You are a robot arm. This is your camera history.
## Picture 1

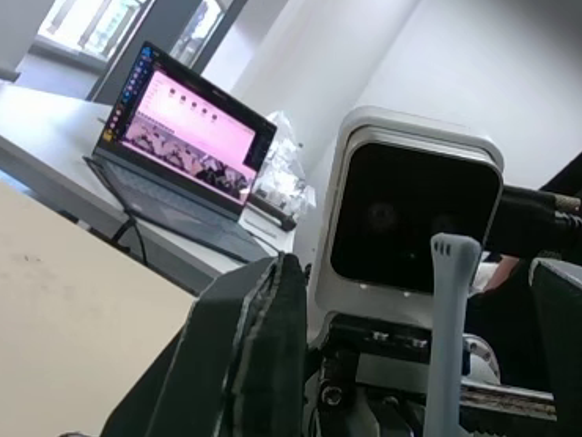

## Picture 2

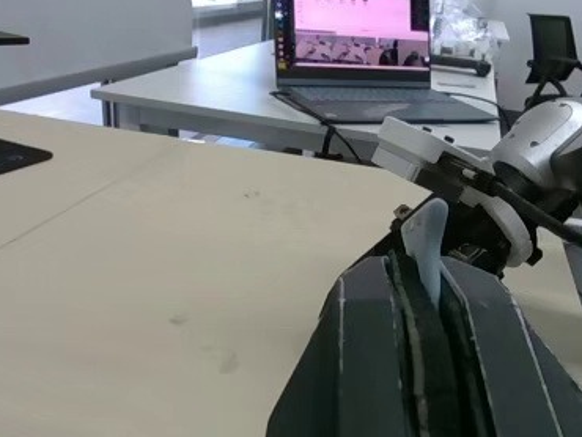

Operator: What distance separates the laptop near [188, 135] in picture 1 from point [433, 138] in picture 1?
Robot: 127.9 cm
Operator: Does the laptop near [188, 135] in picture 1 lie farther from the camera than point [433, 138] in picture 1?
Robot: yes
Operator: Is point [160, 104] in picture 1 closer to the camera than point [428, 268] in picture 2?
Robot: no
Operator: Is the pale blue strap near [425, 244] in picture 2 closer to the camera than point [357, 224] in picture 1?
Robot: yes
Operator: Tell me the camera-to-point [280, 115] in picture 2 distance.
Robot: 106.0 cm
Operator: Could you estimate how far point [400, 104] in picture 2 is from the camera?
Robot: 120.1 cm
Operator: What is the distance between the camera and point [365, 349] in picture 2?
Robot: 6.4 cm
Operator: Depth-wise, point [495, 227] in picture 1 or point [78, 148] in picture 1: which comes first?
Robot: point [495, 227] in picture 1
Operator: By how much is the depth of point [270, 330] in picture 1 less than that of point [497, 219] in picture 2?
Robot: 23.3 cm
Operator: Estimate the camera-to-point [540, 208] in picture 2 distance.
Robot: 31.7 cm
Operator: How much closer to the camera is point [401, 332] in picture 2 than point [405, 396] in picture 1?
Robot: 7.7 cm
